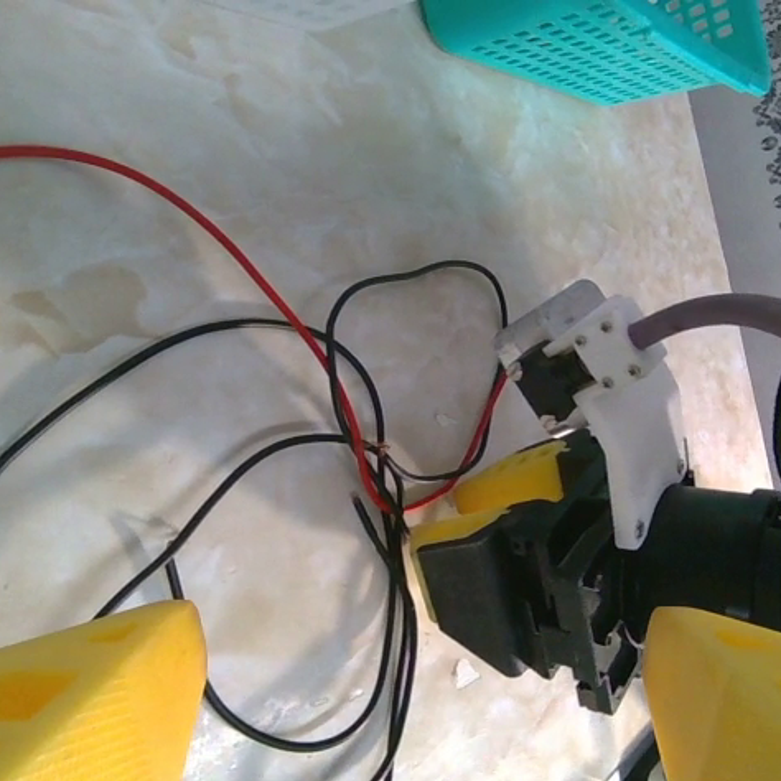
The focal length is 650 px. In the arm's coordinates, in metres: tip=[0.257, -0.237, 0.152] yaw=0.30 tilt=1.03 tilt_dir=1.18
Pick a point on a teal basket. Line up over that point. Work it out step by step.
Teal basket: pixel (618, 50)
Going straight down, the gripper lands at: (78, 604)
Offset right in the picture ≈ 0.204 m
Offset up in the picture ≈ 0.279 m
Picture right, in the arm's axes = (cos(yaw), sin(yaw)) = (cos(0.30), sin(0.30)) = (0.955, 0.296)
Picture up, in the arm's axes = (-sin(yaw), cos(yaw)) = (-0.296, 0.955)
Move = offset right × picture right + offset up × picture up = 0.204 × (0.955, 0.296) + 0.279 × (-0.296, 0.955) = (0.112, 0.327) m
Target = tip + move = (0.257, -0.237) + (0.112, 0.327) = (0.369, 0.090) m
Distance to move = √(0.112² + 0.327²) = 0.346 m
Lined up before the move (within 0.02 m)? 0.346 ≥ 0.02, so no
